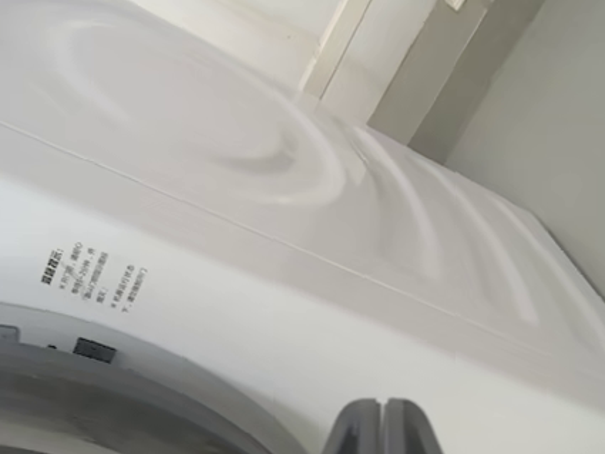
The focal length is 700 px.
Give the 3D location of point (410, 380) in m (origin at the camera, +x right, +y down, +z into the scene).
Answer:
(0.066, 0.095, 0.422)

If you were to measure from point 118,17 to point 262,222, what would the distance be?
341mm

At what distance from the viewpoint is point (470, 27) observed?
3.905ft

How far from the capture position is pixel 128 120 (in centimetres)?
48.7

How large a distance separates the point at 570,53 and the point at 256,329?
0.794 metres

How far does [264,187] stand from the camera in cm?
50.4

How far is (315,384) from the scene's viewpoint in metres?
0.416

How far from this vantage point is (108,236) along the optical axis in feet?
1.208

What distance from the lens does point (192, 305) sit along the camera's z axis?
1.271ft

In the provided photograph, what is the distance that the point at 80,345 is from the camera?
1.289 feet

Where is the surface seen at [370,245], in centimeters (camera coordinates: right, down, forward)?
(4.8, 1.4, 50.6)

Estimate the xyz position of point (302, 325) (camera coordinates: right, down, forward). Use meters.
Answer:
(-0.001, 0.056, 0.398)

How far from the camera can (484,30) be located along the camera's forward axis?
1165 millimetres

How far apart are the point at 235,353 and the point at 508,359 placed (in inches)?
7.16

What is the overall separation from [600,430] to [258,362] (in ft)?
0.810

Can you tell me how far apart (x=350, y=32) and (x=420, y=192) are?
0.660 metres

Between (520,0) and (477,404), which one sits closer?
(477,404)

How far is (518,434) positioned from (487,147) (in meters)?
0.738

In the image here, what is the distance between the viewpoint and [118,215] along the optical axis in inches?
14.59
